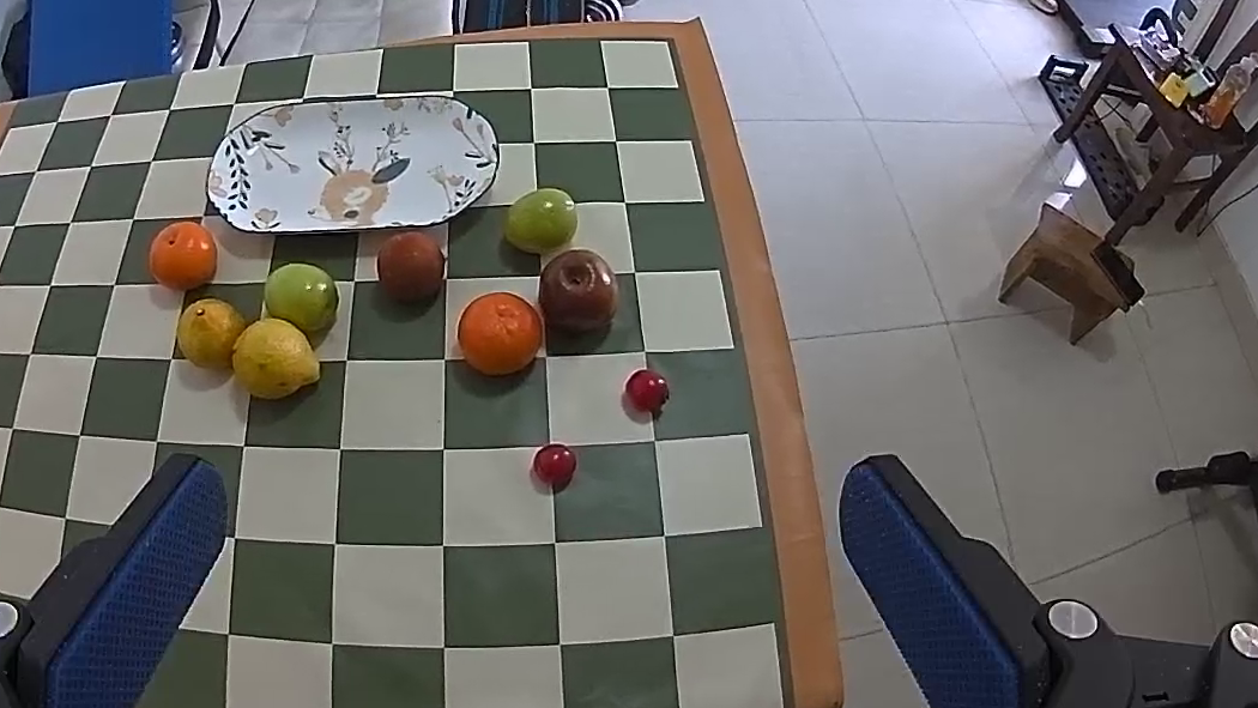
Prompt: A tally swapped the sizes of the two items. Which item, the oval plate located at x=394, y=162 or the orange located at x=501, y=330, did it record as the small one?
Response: the oval plate

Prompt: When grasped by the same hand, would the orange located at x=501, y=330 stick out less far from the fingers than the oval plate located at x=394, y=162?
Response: yes

